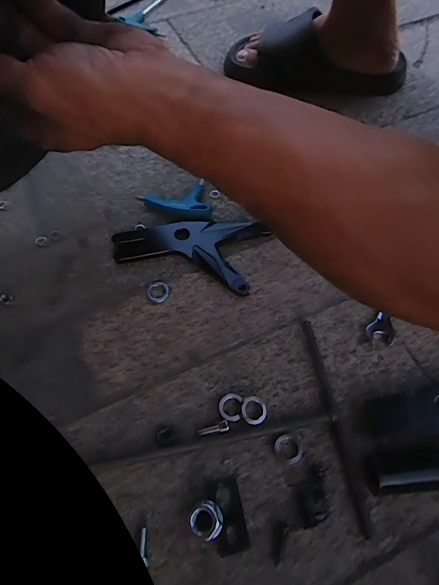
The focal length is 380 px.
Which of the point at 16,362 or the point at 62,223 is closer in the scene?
the point at 16,362

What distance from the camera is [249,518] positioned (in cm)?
29.9

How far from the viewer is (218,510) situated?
296 millimetres

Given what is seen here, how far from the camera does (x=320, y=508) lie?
11.60 inches

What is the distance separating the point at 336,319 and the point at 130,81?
0.926ft

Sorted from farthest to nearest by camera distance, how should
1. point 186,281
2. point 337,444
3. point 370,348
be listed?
point 186,281 → point 370,348 → point 337,444

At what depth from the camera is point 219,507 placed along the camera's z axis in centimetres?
29.8

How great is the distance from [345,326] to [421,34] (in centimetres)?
56.5

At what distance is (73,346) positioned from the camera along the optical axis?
0.372 m

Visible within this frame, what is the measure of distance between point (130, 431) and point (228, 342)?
120 millimetres

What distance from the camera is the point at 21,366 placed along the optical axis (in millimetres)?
362

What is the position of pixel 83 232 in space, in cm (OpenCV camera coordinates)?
(-15.8, -7.0, 43.8)

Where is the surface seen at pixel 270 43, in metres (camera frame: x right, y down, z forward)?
(0.072, -0.353, 0.532)

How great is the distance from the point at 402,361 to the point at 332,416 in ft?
0.299

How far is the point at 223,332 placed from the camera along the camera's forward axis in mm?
375

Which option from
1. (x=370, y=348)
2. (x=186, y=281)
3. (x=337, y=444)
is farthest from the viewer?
(x=186, y=281)

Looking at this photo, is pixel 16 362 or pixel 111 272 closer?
pixel 16 362

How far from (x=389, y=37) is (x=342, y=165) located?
468mm

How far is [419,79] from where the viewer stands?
0.564 metres

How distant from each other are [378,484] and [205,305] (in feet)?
0.712

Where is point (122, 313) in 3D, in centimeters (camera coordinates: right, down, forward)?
(-9.9, 2.2, 38.6)

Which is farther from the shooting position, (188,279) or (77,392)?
(188,279)

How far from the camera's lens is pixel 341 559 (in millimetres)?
283
